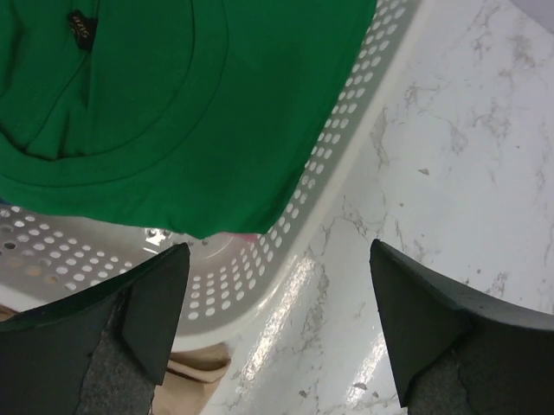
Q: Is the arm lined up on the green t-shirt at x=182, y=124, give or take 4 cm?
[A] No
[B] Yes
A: [A]
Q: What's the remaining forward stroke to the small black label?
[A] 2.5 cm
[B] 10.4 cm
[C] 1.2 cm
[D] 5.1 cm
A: [B]
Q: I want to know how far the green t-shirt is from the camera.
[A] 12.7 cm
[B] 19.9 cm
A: [B]
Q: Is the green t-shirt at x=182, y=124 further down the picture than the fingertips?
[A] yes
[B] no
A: [B]
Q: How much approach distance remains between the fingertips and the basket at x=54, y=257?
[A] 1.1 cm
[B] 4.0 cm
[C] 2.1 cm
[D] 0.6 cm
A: [B]
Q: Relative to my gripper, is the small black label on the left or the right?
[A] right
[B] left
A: [B]
